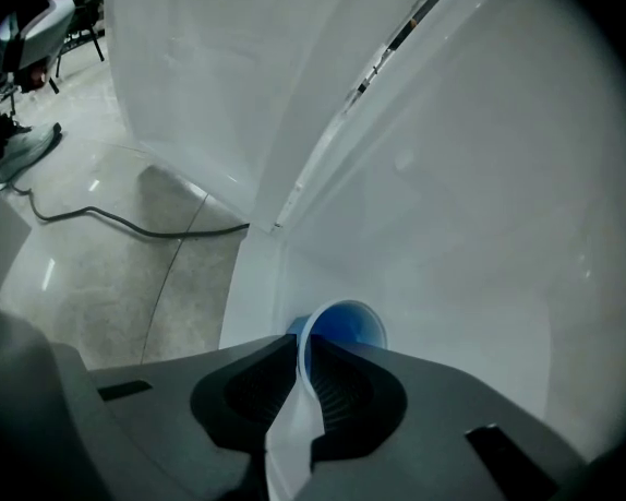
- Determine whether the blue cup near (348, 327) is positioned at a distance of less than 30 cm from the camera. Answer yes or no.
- Yes.
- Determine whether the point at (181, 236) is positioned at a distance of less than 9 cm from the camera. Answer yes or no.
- No.
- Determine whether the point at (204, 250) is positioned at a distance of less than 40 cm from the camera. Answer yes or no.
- Yes.
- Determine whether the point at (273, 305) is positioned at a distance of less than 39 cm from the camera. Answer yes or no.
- Yes.
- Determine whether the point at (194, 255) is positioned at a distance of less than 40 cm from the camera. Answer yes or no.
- Yes.
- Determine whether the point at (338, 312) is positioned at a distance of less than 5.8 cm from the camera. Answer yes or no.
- No.
